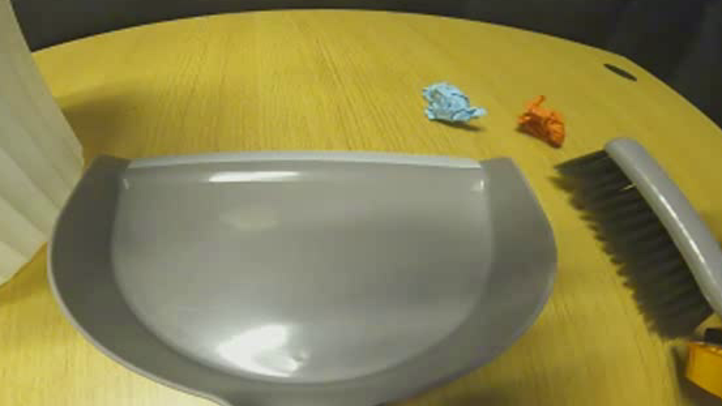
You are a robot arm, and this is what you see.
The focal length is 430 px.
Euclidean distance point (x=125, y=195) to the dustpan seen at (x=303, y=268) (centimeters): 10.4
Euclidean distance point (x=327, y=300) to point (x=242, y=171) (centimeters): 8.7
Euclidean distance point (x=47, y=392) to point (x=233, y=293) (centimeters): 10.6
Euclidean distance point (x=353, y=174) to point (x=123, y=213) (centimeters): 11.8
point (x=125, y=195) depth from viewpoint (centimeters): 19.0
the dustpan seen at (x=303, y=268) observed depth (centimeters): 17.9
